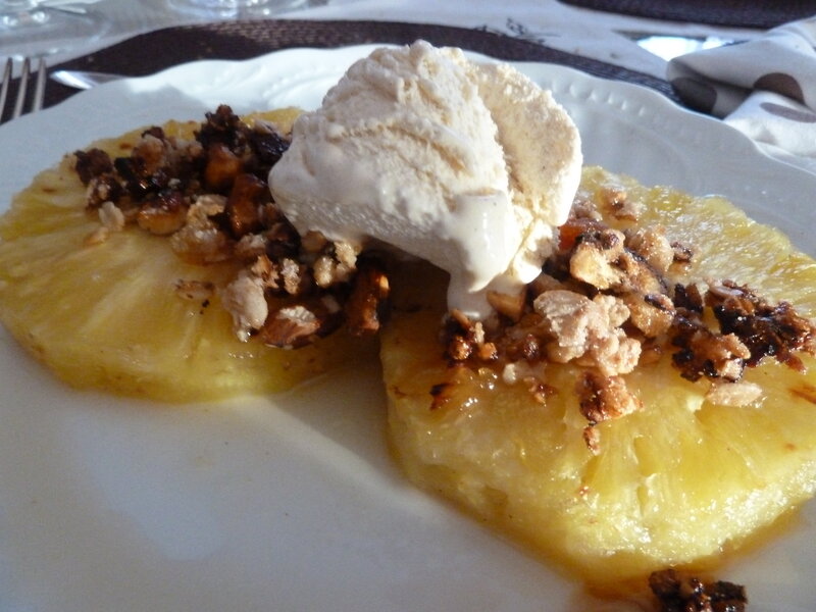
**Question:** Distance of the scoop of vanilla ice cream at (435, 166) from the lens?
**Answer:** 8.9 in, roughly.

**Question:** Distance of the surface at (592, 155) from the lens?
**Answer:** 13.1 in, roughly.

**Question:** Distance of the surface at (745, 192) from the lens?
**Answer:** 12.2 in, roughly.

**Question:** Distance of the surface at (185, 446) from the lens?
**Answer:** 9.4 in, roughly.

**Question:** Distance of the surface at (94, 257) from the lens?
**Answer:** 9.9 in, roughly.

